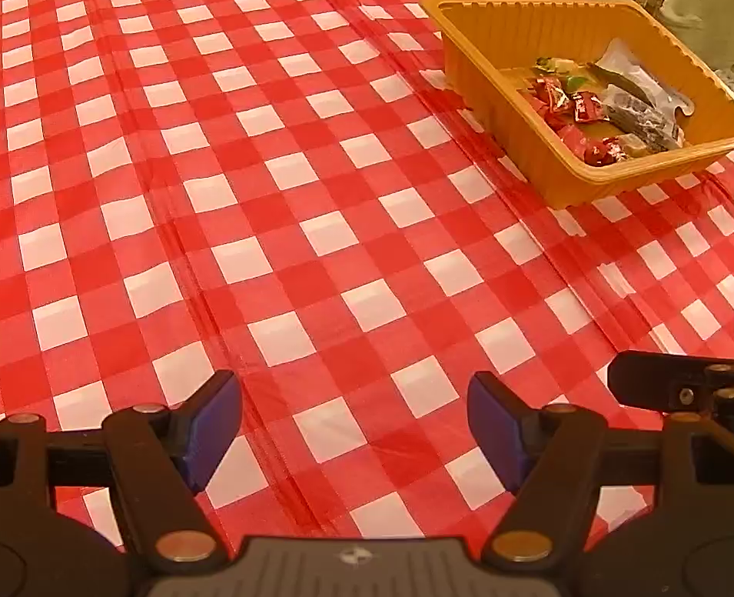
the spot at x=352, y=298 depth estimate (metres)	0.323
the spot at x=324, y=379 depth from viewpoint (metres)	0.293
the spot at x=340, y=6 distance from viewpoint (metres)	0.494
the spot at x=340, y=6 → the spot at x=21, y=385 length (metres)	0.429
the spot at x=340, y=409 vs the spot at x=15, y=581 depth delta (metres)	0.236
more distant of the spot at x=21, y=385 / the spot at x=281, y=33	spot at x=281, y=33
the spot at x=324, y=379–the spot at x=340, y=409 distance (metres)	0.018
